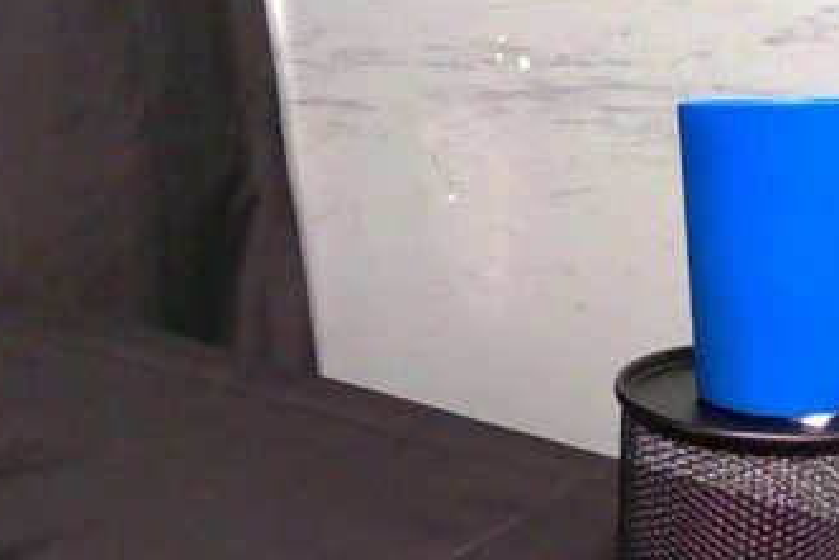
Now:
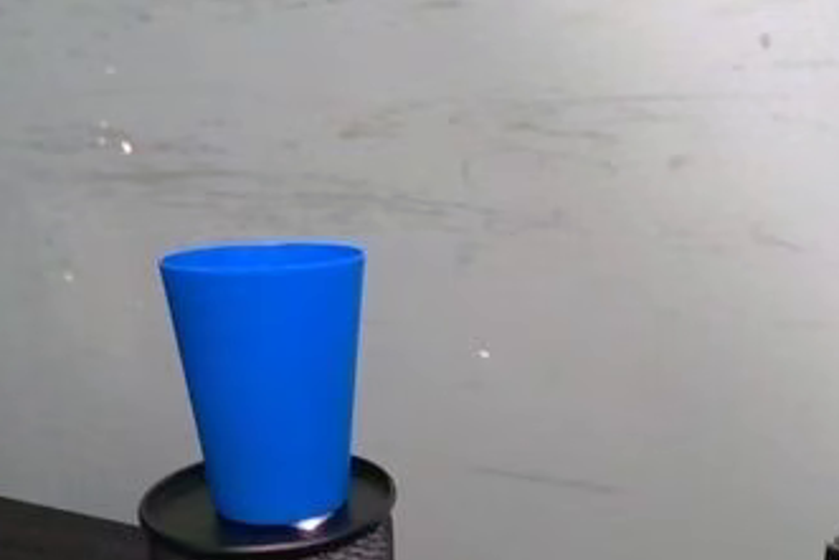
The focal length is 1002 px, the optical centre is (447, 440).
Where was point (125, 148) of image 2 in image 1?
[522, 63]
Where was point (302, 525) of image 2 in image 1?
[806, 421]
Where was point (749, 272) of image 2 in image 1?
out of view
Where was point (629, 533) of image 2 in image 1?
out of view
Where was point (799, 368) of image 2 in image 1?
out of view
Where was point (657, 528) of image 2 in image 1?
out of view
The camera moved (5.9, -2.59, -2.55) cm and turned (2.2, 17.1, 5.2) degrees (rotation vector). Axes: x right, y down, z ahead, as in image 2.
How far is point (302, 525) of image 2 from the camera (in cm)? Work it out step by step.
Same point in image 1: (806, 421)
Lens distortion: small
With the camera's turn undone = (806, 421) rotated by (-2.2, -17.1, -5.2) degrees = (492, 442)
Shift in x = 492 - 302 = 190 px
Pixels from centre = 492 - 447 = 45 px
Depth = (focal length × move right - pixels from centre × move ahead) / shift = (1002 × 5.9 - 45 × (-2.55)) / 190 = (5911.8 - (-114.75)) / 190 = 6026.55 / 190 = 31.7 cm
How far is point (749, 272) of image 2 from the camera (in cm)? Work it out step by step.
Same point in image 1: out of view, so can't triangulate
Depth by eye ≈ 62.3 cm
